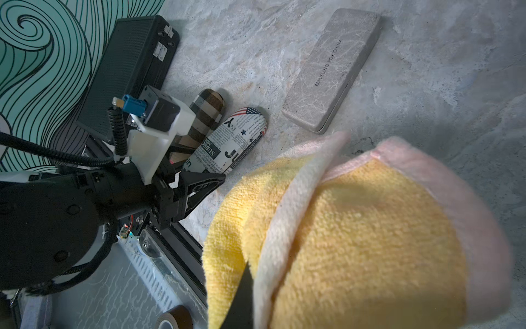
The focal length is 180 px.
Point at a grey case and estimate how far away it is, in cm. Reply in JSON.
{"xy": [332, 68], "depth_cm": 25.2}
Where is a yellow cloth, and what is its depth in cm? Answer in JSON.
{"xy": [356, 242], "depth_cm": 7.1}
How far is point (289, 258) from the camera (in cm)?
7.4
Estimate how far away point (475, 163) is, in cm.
19.8
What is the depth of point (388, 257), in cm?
6.8
